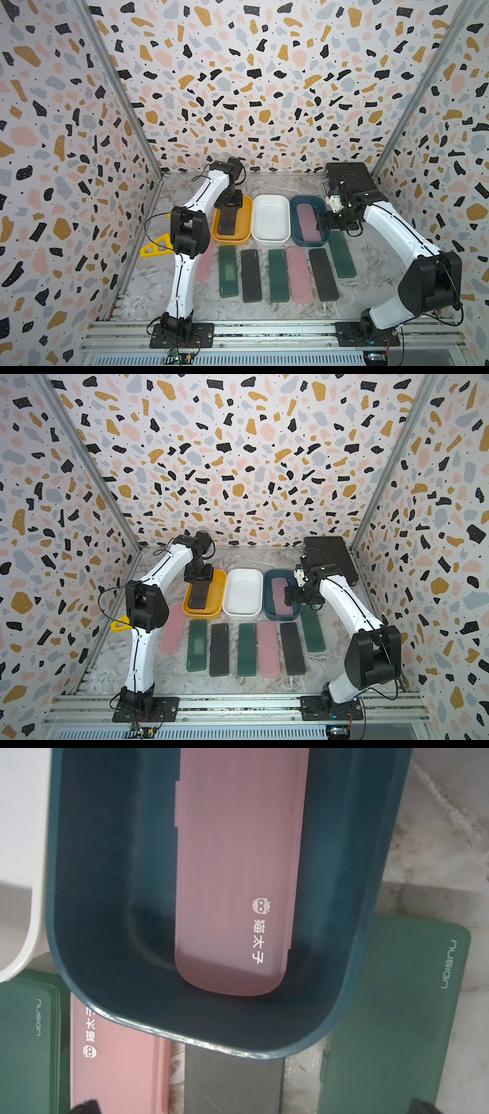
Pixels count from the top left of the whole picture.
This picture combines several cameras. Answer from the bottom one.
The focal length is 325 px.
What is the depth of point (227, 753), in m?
0.184
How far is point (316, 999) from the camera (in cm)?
18.5
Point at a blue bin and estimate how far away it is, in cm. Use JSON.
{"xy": [108, 824], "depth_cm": 19.7}
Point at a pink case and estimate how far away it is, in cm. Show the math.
Location: (239, 824)
Opposite edges: (174, 816), (302, 824)
Size in the image = sqrt((302 - 174)^2 + (824 - 816)^2) = 128 px
Physical size: about 7.6 cm
Depth = focal length * physical size / size in the image = 325 * 7.6 / 128 = 19.3 cm
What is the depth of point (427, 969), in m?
0.191
